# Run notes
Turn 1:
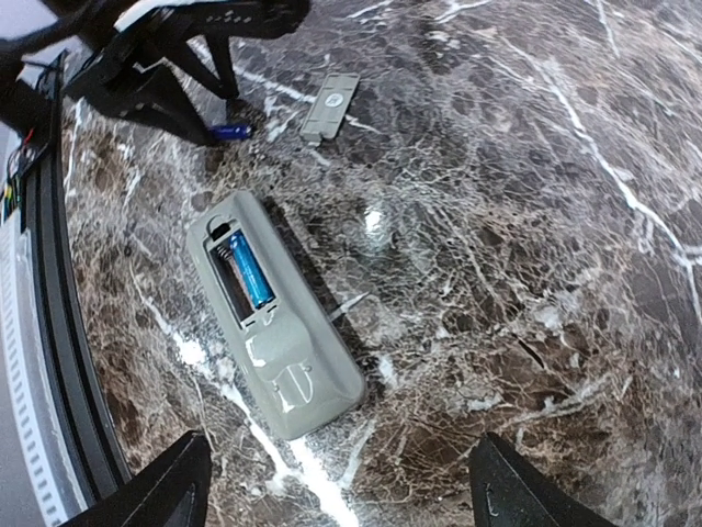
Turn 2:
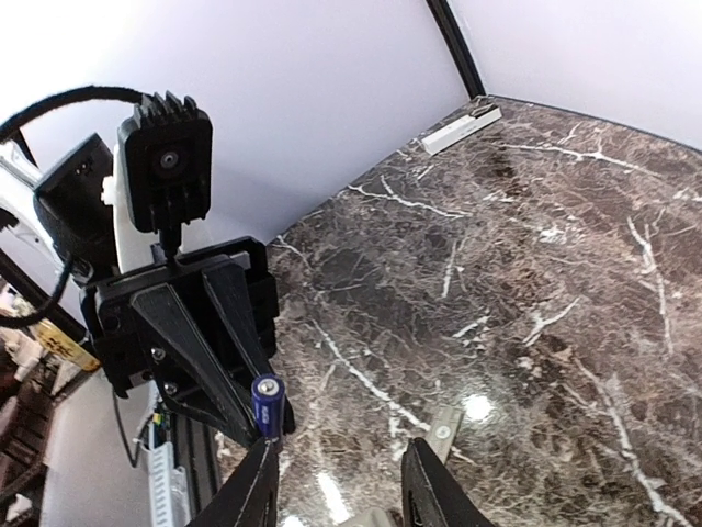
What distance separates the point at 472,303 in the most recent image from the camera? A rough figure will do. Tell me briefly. Close to 37 centimeters.
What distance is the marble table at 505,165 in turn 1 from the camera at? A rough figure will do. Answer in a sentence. The marble table at 505,165 in turn 1 sits about 18 centimeters away.
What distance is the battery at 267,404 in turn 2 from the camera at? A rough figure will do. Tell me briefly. Somewhere near 12 centimeters.
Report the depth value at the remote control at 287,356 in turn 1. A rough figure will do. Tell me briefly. 16 centimeters.
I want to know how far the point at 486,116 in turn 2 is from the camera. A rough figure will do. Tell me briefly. Looks like 60 centimeters.
